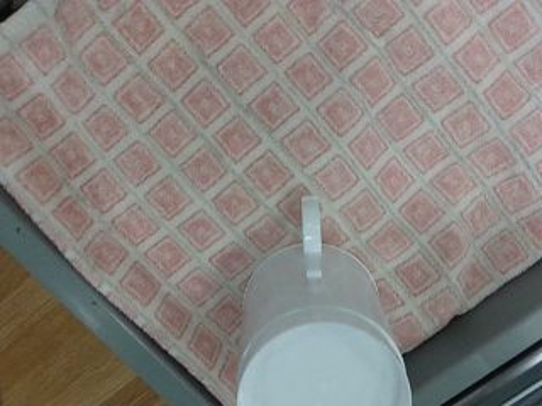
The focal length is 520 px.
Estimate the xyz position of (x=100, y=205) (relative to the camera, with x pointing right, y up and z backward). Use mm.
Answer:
(-88, -2, -257)

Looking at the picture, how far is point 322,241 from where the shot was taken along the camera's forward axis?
0.266 meters

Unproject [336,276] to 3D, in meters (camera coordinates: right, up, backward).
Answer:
(0.025, -0.034, -0.233)

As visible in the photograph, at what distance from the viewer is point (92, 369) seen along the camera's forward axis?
15.57 inches

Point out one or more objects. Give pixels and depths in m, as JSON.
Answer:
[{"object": "mug", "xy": [320, 339], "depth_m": 0.194}]

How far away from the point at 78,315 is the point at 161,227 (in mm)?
56

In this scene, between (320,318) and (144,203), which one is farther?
(144,203)

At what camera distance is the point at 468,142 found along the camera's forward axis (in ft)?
0.828

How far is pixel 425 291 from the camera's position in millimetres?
265

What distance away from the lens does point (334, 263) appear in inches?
9.83

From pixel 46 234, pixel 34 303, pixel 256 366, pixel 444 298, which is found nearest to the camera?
pixel 256 366

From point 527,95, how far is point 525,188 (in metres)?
0.045

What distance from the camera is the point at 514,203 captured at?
260 millimetres

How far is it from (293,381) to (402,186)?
0.369 ft

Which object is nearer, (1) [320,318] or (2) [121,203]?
(1) [320,318]

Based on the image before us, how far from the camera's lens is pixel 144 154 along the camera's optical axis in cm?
25.2

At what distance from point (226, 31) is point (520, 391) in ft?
0.737

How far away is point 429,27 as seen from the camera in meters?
0.235
